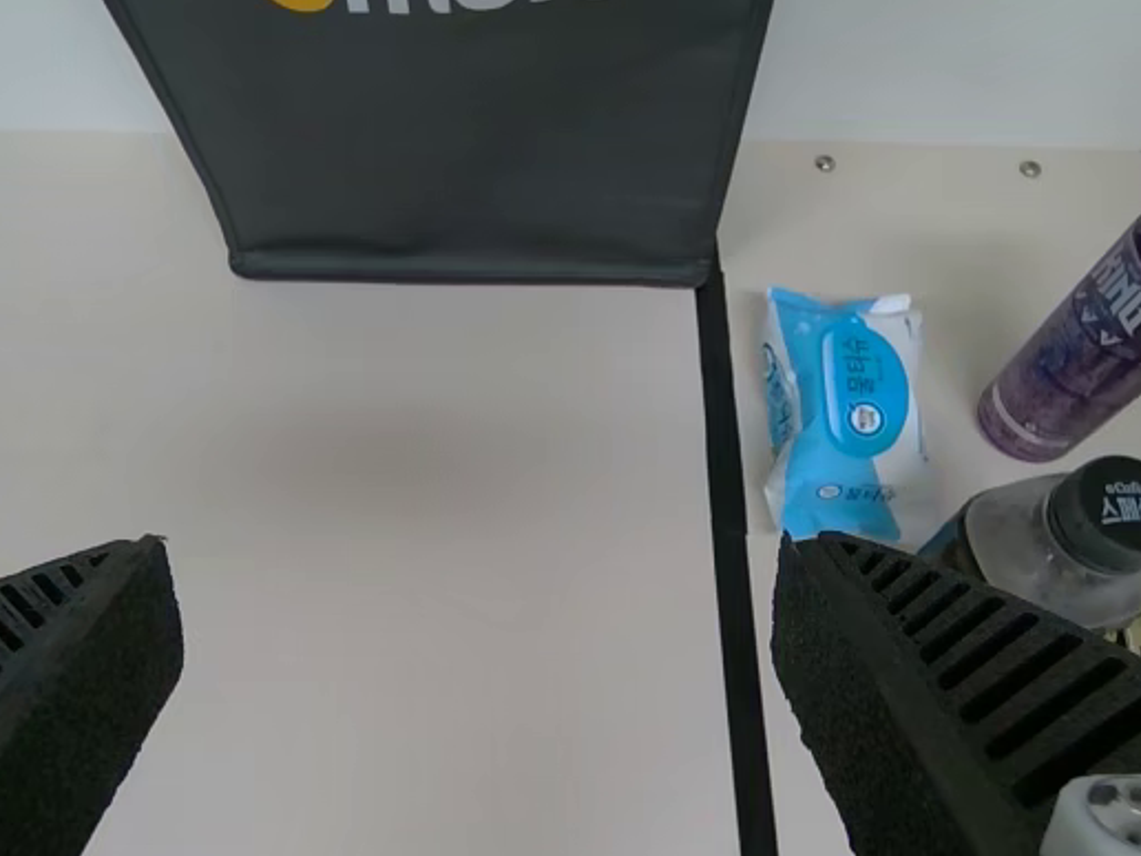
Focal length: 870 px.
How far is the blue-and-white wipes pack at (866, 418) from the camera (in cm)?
45.8
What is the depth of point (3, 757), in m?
0.073
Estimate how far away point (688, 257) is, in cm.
52.7
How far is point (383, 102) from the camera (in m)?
0.424
